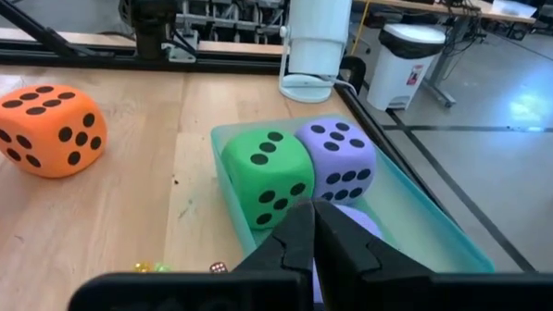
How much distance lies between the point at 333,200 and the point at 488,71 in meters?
3.977

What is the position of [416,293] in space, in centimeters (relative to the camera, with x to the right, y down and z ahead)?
(1.8, 1.8, 3.8)

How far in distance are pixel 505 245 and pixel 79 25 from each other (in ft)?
11.601

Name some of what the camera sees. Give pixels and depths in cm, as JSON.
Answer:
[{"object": "green die", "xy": [265, 180], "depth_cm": 28.0}, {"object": "purple die", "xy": [340, 157], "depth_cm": 31.1}]

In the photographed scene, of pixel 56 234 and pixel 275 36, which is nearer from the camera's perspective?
pixel 56 234

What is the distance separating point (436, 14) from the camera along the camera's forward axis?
2362 mm

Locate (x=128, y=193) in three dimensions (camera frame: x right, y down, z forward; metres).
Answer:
(-0.168, 0.044, 0.342)

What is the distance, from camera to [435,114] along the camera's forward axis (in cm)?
242.4

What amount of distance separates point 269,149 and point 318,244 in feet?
0.723

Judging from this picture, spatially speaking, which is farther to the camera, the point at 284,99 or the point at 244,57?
the point at 244,57

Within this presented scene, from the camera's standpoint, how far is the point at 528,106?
2732 mm

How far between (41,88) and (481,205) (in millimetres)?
1918

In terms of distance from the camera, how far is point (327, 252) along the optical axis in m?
0.080

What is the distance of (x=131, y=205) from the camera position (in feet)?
1.085

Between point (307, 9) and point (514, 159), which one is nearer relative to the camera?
point (307, 9)

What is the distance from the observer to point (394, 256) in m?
0.063

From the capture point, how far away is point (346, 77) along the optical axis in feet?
2.247

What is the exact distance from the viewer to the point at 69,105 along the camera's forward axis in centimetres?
32.7
